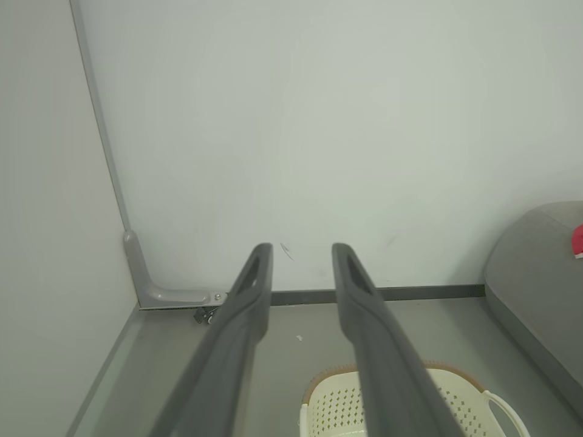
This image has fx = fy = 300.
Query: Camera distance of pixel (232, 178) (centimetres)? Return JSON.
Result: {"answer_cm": 60.9}
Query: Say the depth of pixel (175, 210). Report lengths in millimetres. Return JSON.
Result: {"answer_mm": 634}
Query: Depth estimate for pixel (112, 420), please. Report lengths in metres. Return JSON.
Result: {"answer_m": 0.535}
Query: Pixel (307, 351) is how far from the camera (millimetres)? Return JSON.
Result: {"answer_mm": 654}
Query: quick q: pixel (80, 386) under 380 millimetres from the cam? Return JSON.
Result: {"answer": false}
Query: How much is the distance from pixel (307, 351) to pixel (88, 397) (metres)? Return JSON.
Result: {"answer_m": 0.404}
